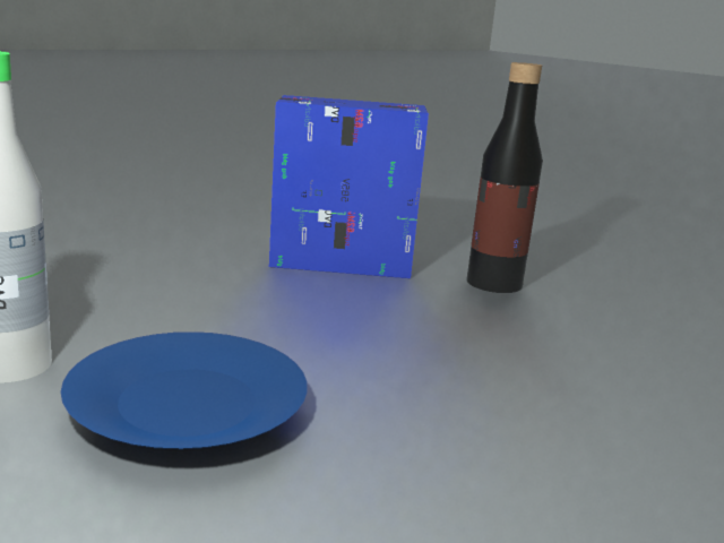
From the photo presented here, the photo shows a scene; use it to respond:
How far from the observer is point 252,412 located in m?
0.535

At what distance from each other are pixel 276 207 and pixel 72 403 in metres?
0.362

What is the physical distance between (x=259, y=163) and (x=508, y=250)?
64.9 cm

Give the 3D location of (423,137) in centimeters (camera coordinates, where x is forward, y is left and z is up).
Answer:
(78.5, -6.2, 13.6)

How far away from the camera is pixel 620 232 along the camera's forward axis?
42.77 inches

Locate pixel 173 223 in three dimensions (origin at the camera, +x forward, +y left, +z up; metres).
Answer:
(0.961, 0.237, 0.061)

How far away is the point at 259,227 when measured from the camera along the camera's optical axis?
97.1 centimetres

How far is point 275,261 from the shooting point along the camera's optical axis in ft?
2.731

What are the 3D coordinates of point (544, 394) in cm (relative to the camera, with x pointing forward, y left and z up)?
(61.0, -14.2, -9.6)

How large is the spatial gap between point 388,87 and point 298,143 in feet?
6.363

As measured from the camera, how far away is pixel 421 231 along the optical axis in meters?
1.014

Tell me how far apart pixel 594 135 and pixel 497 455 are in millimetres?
1574

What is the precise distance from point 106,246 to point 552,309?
1.605 feet

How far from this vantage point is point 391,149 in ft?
2.592

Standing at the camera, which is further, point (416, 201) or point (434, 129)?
point (434, 129)

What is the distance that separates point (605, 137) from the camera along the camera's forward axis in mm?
1922

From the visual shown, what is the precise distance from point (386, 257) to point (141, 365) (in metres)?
0.328

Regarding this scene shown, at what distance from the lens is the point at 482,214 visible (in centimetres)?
80.4

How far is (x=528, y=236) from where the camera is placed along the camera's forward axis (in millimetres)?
811
